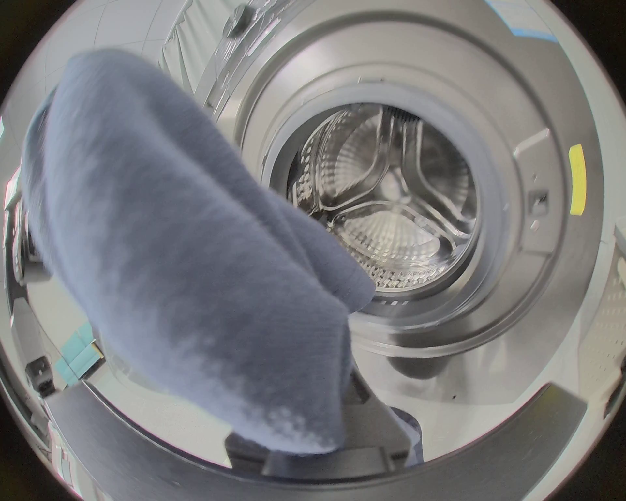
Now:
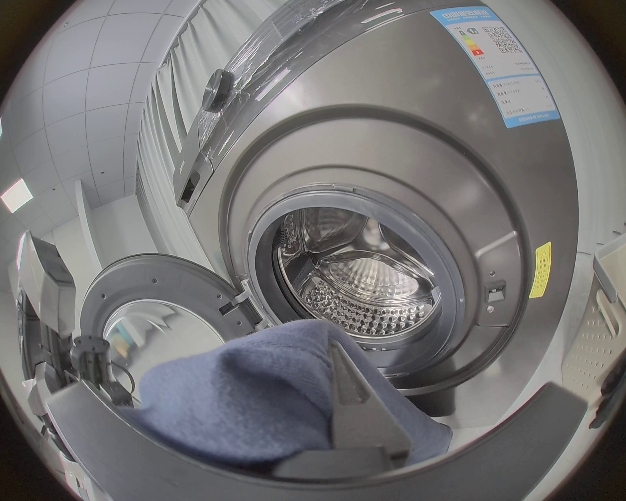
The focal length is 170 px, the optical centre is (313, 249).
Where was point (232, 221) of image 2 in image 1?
[245, 148]
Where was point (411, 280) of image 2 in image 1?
[433, 239]
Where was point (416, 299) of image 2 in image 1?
[437, 261]
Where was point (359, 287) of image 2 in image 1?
[376, 248]
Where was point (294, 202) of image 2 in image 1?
[318, 103]
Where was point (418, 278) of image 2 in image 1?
[439, 237]
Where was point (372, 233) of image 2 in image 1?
[391, 187]
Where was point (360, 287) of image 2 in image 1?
[377, 248]
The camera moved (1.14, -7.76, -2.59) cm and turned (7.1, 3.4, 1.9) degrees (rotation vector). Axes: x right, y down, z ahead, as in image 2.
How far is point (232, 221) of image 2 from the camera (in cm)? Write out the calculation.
In image 1: (245, 148)
Lens distortion: too large to triangulate
Depth ≈ 27.0 cm
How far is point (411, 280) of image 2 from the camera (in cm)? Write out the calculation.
In image 1: (433, 239)
Lens distortion: too large to triangulate
Depth ≈ 45.5 cm
